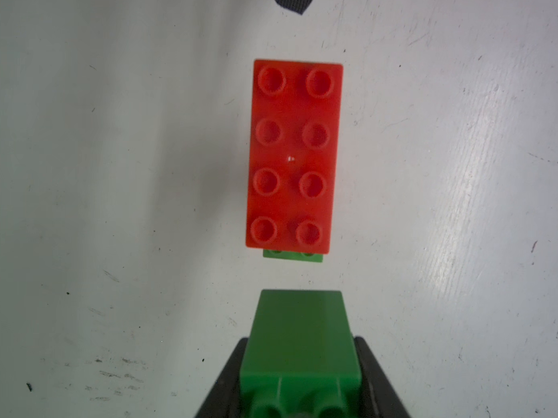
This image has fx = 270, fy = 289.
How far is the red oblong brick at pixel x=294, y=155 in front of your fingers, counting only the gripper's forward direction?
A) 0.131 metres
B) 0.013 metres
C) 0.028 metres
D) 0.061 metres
C) 0.028 metres
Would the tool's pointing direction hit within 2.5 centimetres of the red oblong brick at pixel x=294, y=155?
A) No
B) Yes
A) No
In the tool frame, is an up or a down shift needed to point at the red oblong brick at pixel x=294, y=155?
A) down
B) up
B) up
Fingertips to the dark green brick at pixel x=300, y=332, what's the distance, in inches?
0.5 inches.
